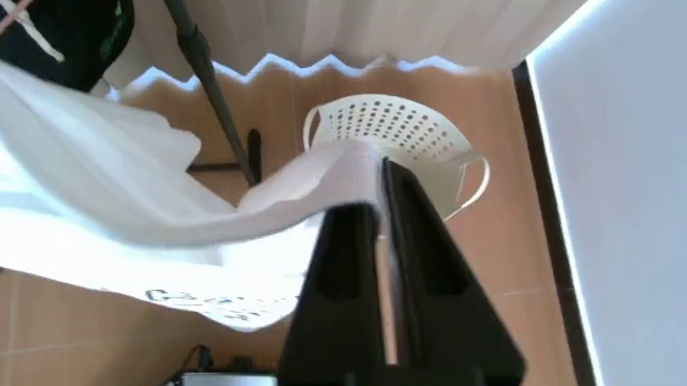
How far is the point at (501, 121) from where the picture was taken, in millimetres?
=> 1455 mm
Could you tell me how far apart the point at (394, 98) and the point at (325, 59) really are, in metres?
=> 0.427 m
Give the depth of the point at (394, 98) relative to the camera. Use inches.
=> 42.0 in
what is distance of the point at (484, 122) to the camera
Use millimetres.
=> 1444 mm
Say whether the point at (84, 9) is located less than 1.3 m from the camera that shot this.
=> Yep
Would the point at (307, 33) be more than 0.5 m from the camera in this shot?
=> Yep
